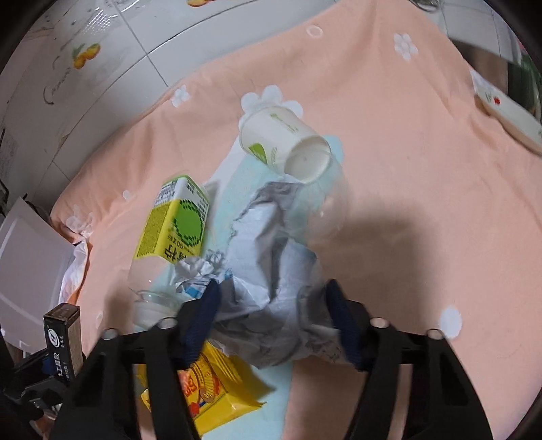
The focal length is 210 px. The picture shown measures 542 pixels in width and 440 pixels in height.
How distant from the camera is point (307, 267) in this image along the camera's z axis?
0.354 feet

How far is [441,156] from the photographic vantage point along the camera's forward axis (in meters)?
0.15

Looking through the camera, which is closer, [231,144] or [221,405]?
[221,405]

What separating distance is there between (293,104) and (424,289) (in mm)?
292

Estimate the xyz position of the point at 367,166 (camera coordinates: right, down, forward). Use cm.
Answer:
(9.5, -6.3, 18.3)

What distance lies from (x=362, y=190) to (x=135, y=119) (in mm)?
366

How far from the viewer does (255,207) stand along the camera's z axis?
0.11 m

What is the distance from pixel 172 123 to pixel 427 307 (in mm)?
376

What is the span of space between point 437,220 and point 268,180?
174 mm

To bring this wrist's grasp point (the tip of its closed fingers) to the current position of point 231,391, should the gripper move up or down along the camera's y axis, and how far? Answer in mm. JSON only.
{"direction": "down", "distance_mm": 56}

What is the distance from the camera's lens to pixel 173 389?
4.3 cm

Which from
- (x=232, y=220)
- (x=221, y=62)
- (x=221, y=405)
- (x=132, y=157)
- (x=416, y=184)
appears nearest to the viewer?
(x=221, y=405)

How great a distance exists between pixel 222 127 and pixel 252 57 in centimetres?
12.4

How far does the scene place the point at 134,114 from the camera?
267 mm

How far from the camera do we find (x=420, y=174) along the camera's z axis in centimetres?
15.2

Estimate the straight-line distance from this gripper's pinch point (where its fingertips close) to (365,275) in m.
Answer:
0.06

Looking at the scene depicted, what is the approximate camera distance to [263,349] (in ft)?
0.31

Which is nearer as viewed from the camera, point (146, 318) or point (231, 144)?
point (146, 318)

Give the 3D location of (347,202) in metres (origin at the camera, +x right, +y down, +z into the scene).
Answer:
(0.066, -0.023, 0.169)

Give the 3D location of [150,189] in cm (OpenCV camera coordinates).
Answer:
(-21.7, -7.3, 32.6)

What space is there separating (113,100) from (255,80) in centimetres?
25.4

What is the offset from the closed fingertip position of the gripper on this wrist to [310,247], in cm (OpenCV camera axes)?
(3.0, -2.3, 3.0)

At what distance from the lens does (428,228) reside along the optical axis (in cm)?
12.5

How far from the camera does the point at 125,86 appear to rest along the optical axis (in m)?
0.22

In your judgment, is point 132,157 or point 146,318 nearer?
point 146,318

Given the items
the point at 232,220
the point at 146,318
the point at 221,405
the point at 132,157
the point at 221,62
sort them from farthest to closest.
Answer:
the point at 132,157 → the point at 221,62 → the point at 232,220 → the point at 146,318 → the point at 221,405

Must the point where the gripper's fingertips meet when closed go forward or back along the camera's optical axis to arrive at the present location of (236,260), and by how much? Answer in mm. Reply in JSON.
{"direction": "back", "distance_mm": 22}
